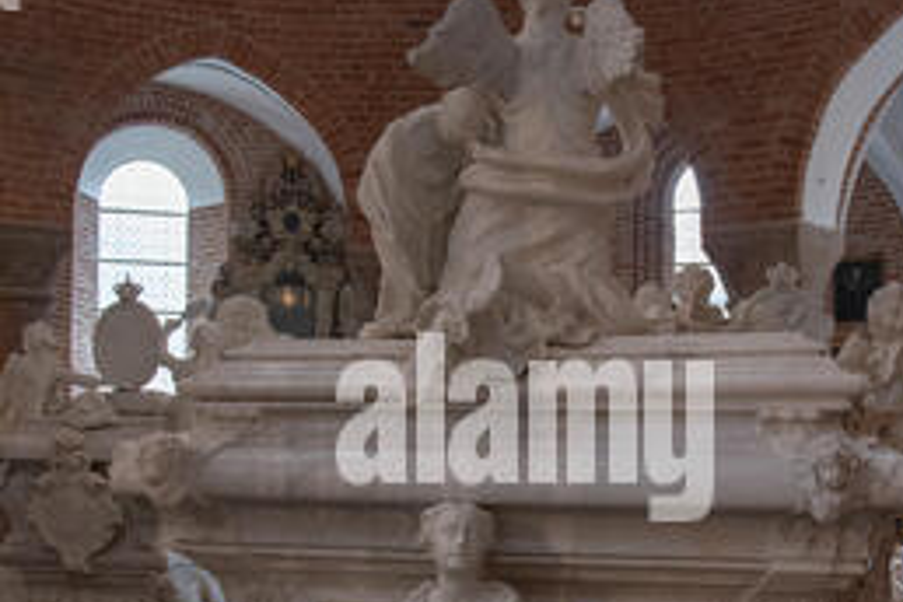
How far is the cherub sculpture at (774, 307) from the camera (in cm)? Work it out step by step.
Endpoints: (729, 323), (831, 323)
Physical span ≈ 33.6 cm
Apparent span = 831 - 729 = 102 px
Focal length ≈ 1510 px
Distance from the camera = focal length × physical span / apparent span = 1510 × 33.6 / 102 = 497.4 cm
